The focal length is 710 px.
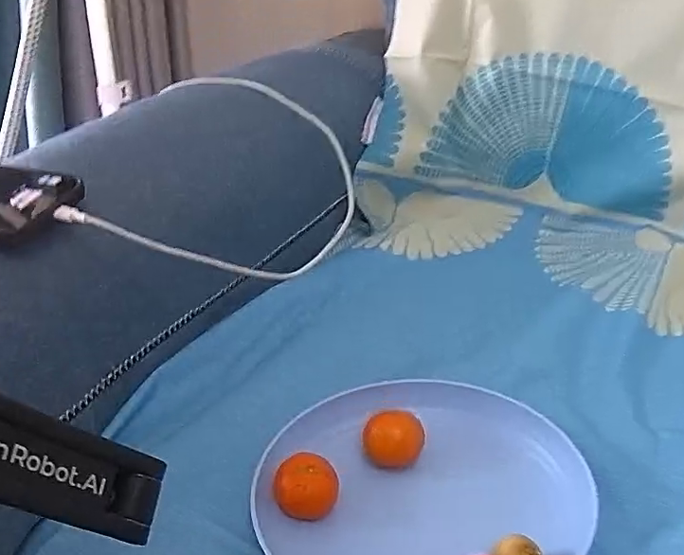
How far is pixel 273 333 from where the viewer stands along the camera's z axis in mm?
560

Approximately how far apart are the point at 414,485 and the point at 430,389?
75 millimetres

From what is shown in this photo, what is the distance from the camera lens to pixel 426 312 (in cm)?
57.9

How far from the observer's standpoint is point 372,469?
41.8 centimetres

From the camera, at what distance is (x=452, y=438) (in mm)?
435

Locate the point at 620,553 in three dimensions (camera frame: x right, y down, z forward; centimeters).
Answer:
(15.2, 15.0, 34.8)

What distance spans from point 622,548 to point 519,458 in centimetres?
8.7

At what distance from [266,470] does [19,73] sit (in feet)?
2.078

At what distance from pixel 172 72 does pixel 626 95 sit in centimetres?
75.0

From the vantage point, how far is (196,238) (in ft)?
1.739

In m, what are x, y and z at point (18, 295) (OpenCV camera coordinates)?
(-0.196, 0.003, 0.399)

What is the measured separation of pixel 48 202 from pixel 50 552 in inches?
8.27

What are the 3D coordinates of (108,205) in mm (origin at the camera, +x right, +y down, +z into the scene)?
(-162, -54, 474)

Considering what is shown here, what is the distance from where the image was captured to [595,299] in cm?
56.6

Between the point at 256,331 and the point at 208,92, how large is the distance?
0.768 ft

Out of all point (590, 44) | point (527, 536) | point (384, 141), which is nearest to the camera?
point (527, 536)

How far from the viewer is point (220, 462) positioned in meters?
0.437

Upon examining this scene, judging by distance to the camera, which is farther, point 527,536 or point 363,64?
point 363,64

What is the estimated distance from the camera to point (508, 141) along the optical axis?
2.295 feet

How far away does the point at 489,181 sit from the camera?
0.724 m

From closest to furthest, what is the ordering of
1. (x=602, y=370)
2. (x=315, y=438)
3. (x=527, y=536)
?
1. (x=527, y=536)
2. (x=315, y=438)
3. (x=602, y=370)

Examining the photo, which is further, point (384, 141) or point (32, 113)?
point (32, 113)

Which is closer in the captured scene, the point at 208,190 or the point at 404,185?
the point at 208,190
